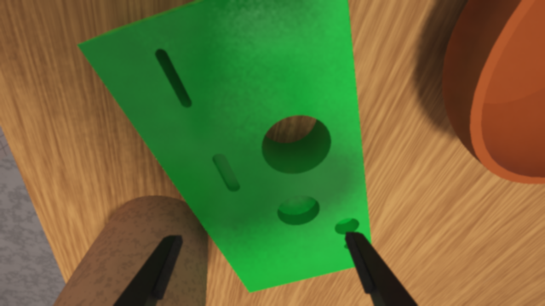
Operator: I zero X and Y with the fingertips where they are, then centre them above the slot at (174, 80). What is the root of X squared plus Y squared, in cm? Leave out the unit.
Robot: 7
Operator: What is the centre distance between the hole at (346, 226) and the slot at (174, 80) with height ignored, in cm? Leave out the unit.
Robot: 15
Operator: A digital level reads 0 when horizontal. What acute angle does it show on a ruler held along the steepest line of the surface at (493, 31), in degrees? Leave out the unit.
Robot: 88
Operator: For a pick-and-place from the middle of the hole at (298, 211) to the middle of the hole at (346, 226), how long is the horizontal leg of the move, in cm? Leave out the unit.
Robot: 4
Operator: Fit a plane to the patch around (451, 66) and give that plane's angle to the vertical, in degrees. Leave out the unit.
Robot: 18
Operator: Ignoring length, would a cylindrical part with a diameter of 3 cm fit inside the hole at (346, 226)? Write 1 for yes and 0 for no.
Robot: 0
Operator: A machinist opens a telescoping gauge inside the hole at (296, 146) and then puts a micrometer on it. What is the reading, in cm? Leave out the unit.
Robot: 4
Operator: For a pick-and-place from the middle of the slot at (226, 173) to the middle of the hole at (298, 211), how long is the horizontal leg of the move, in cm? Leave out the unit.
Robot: 6
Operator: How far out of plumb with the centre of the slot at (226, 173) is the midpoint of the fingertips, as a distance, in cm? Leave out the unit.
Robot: 2
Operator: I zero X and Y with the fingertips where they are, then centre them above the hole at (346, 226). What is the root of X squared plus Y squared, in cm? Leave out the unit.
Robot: 8
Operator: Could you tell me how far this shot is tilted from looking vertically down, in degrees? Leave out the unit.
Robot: 35
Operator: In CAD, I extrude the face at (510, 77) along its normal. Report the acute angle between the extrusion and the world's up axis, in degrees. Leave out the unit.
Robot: 0
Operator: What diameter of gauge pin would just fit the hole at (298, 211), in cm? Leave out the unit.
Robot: 3
